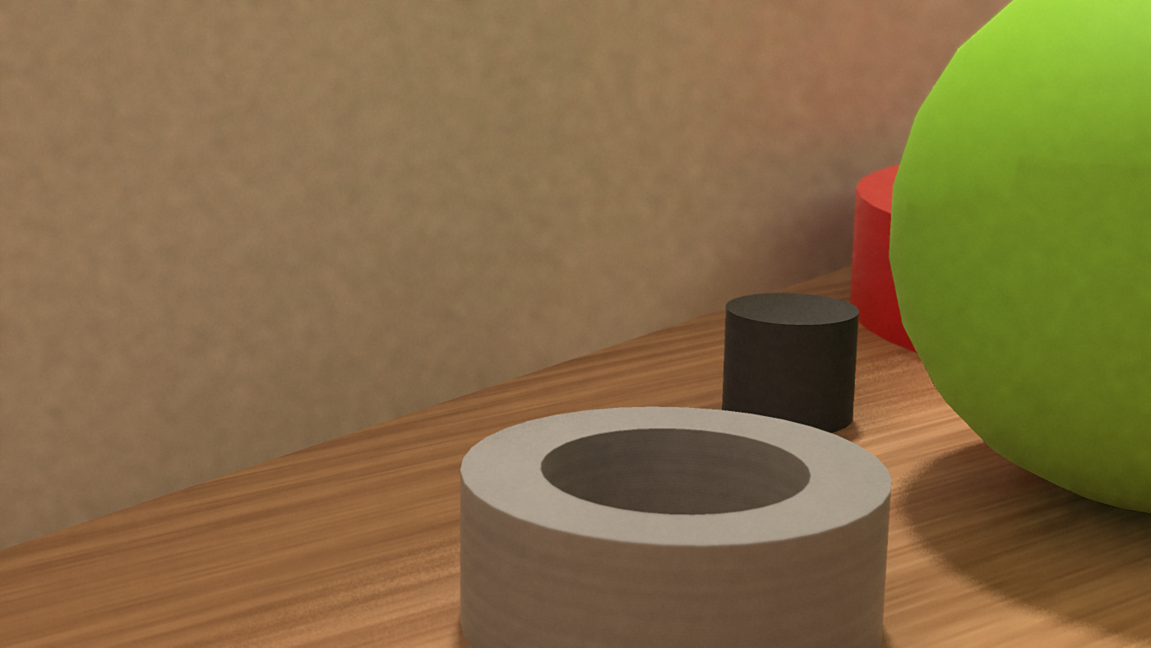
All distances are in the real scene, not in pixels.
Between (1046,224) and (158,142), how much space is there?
118mm

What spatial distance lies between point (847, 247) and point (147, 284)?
0.20m

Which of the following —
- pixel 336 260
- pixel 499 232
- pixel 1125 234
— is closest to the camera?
pixel 1125 234

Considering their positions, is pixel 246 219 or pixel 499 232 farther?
pixel 499 232

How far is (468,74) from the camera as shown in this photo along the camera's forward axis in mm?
315

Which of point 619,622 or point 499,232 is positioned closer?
point 619,622

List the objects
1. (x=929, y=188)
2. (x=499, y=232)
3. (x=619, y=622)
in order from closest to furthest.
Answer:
1. (x=619, y=622)
2. (x=929, y=188)
3. (x=499, y=232)

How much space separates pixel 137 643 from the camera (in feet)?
0.74

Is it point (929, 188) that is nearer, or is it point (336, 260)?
point (929, 188)

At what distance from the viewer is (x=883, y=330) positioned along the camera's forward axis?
1.207ft

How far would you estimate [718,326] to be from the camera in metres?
0.38

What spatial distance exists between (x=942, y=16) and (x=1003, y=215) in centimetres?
20.5

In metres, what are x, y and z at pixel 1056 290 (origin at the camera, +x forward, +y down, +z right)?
(0.245, -0.004, 0.060)

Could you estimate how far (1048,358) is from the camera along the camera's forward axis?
24.9 cm

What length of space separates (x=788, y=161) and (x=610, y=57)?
0.223 ft

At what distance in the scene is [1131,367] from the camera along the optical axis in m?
0.24

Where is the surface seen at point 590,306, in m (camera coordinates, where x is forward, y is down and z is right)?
(0.353, -0.003, 0.003)

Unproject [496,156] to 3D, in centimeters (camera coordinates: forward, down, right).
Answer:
(32.4, -2.8, -1.3)

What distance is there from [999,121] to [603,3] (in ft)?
0.34

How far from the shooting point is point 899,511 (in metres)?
0.28

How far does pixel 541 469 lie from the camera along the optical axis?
23.4 cm

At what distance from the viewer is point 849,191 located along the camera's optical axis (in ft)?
1.39

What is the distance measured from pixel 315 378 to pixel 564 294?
0.205 ft
